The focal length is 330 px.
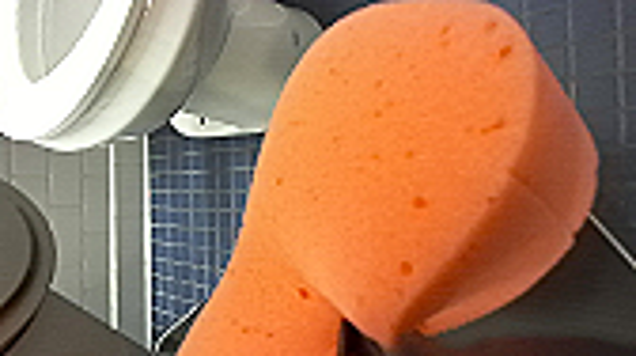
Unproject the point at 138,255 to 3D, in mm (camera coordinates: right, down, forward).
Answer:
(-508, 222, 980)

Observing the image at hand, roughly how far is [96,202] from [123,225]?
96mm

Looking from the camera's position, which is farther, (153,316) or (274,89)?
(153,316)

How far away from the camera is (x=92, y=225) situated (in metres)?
0.89

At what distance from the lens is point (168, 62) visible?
0.36 m

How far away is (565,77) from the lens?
1.550ft

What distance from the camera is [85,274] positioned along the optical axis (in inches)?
34.45

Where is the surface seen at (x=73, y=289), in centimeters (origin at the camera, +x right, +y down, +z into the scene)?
(-61.2, 28.3, 85.4)

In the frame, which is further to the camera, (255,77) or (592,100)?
(255,77)

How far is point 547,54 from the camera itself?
19.05 inches

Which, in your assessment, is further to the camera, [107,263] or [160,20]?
[107,263]

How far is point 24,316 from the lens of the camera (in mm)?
175

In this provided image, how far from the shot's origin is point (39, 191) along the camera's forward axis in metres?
0.80

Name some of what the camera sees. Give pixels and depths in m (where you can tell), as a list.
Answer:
- sponge [418, 191]
- blue tiled floor [202, 217]: 0.881 m

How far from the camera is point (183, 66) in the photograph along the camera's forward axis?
385mm

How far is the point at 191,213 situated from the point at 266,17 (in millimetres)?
560

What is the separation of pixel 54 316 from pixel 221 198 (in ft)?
2.16

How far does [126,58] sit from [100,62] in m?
0.03
